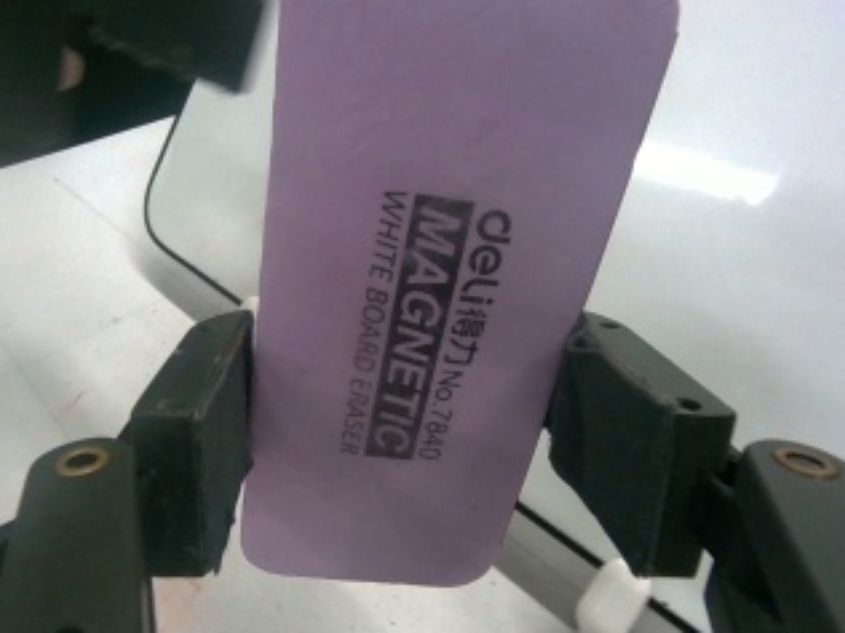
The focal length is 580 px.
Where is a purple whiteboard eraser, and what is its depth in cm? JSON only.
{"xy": [466, 105], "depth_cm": 7.3}
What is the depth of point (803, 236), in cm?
14.6
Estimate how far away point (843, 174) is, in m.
0.143
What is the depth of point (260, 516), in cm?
9.8
